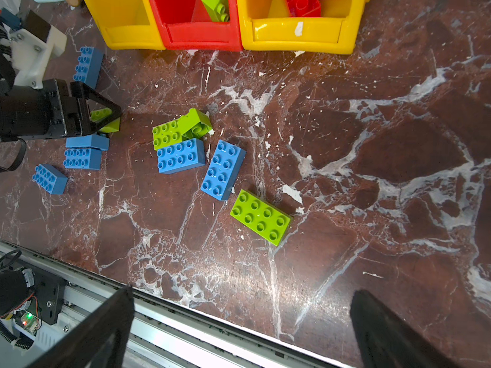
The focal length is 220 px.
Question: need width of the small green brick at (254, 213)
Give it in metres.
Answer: 0.033 metres

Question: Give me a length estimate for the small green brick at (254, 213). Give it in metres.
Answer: 0.063 metres

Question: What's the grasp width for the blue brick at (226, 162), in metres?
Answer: 0.036 metres

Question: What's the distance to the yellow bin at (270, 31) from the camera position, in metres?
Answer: 0.238 metres

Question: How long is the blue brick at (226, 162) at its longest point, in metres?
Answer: 0.062 metres

